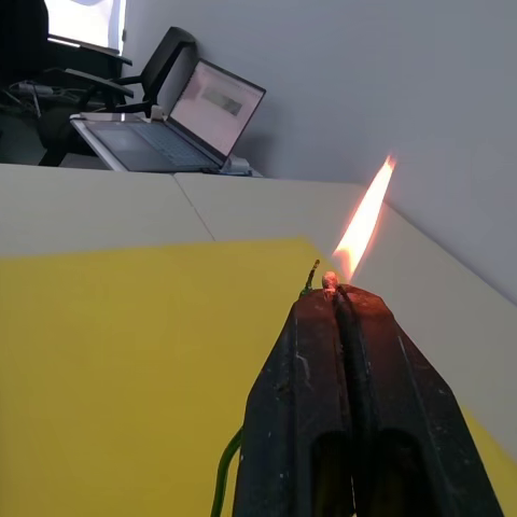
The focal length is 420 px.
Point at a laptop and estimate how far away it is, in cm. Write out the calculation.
Position in the image: (217, 105)
Edge pixels: (122, 162), (260, 87)
Span in pixels = √((260 - 122)² + (162 - 87)²) = 157 px
True span ≈ 37.9 cm
Depth = focal length · true span / span in pixels = 420 · 37.9 / 157 = 101.4 cm
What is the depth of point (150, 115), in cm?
130.6
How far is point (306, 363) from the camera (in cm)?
6.8
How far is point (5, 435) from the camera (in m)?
0.229
